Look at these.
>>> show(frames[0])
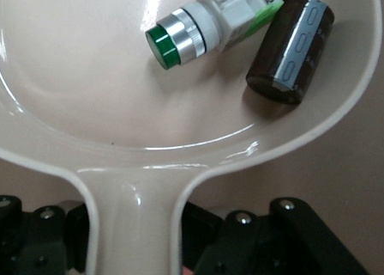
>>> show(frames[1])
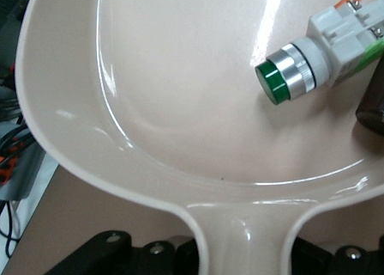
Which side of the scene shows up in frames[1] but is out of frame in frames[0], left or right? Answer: left
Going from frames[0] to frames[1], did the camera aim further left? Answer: yes
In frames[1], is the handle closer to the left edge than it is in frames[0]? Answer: no
